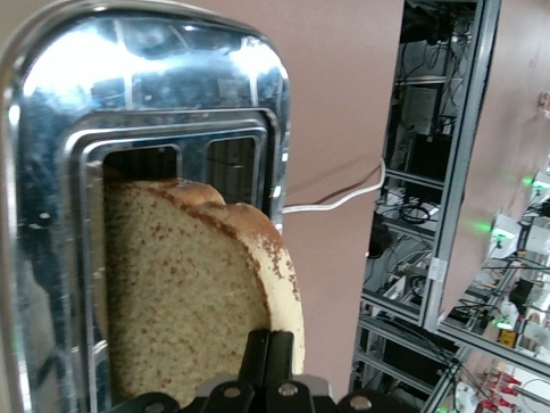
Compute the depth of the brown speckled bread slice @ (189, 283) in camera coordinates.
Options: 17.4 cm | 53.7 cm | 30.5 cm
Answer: 17.4 cm
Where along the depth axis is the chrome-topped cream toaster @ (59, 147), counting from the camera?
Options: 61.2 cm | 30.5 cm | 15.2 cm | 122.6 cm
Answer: 15.2 cm
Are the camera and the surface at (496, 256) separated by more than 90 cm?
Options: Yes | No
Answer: Yes
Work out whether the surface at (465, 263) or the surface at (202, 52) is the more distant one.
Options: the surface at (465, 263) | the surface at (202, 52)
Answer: the surface at (465, 263)
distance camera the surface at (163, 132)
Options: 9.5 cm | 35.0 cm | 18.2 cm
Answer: 18.2 cm
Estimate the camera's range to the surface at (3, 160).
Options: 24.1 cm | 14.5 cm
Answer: 14.5 cm
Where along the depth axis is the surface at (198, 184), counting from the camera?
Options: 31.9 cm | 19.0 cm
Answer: 19.0 cm
